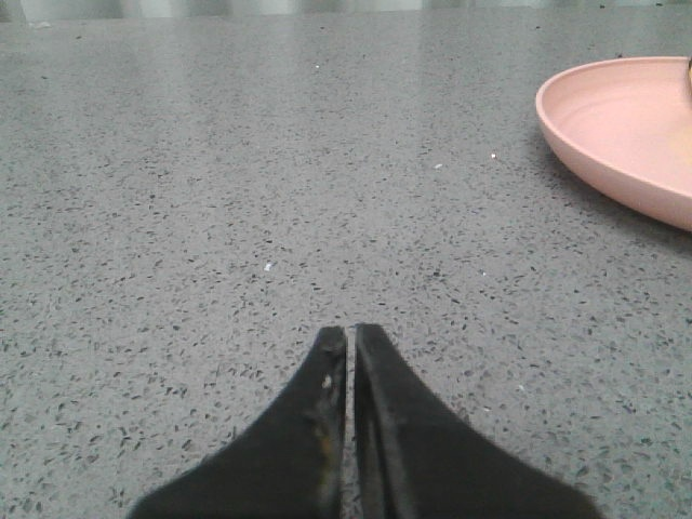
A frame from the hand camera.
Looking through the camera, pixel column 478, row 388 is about 0.169 m away.
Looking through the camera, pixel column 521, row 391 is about 0.167 m away.
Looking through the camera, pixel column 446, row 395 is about 0.167 m away.
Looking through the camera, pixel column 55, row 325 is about 0.198 m away.
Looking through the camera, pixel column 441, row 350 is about 0.182 m away.
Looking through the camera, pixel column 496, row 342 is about 0.185 m away.
